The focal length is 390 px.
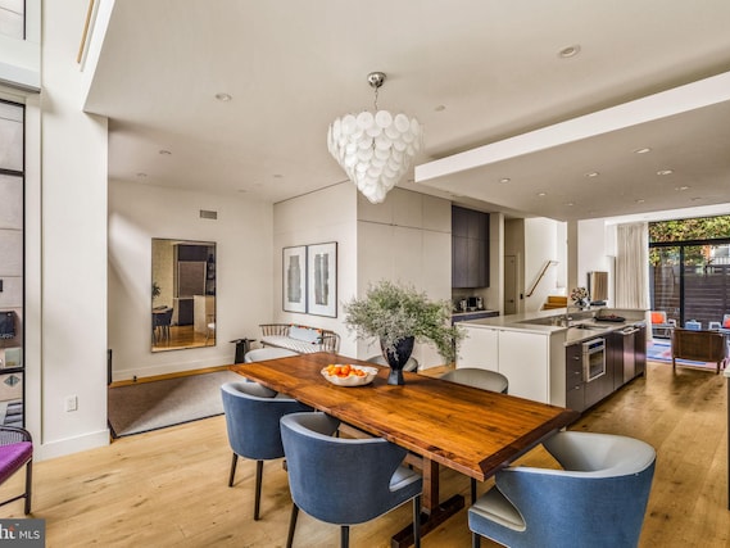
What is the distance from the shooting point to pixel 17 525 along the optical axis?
2118 mm

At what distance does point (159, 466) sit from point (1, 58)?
3316mm

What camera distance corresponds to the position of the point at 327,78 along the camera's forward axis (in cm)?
262

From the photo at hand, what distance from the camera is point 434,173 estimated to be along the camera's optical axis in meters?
3.78

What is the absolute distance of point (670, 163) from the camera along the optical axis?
3.32 meters

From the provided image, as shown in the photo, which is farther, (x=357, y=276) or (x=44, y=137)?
(x=357, y=276)

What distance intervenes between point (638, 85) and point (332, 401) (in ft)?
9.70

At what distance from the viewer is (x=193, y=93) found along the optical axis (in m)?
2.86

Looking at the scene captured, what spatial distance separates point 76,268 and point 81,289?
6.9 inches

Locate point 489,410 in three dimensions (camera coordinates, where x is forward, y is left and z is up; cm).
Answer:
(198, -64, -70)

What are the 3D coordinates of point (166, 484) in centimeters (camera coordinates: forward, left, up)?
(271, 139, -148)

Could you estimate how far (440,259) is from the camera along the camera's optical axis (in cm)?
633

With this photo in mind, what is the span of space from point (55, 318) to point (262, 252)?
12.3 feet

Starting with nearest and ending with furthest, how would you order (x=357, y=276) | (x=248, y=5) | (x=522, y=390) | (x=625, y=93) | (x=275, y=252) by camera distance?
(x=248, y=5) < (x=625, y=93) < (x=522, y=390) < (x=357, y=276) < (x=275, y=252)

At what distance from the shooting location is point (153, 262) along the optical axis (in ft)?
18.3

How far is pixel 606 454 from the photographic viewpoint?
167 cm

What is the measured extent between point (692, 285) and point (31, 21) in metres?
11.5

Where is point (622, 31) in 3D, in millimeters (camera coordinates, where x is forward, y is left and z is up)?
(2082, -1399, 1314)

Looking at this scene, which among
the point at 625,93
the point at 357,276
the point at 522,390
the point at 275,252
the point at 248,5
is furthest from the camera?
the point at 275,252

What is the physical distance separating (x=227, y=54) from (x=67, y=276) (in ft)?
7.41

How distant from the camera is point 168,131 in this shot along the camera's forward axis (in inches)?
143

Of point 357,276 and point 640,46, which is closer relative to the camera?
point 640,46

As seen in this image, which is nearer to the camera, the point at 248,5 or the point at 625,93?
the point at 248,5
